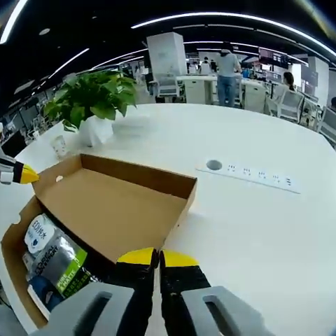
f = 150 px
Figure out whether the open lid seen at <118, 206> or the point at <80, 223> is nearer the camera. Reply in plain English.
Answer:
For the point at <80, 223> versus the open lid seen at <118, 206>, closer to the camera is the point at <80, 223>.
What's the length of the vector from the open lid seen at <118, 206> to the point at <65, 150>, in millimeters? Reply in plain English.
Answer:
The point at <65, 150> lies at a distance from the open lid seen at <118, 206> of about 535 mm.
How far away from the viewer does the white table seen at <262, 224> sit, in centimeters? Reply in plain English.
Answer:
The distance from the camera to the white table seen at <262, 224> is 22.2 cm.
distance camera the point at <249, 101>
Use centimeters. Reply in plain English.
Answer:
The z-distance from the camera to the point at <249, 101> is 238.1 cm.
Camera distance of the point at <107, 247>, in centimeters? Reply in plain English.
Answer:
The camera sees the point at <107, 247> at a depth of 14.2 cm.
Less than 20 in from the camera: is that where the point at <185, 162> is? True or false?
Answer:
true
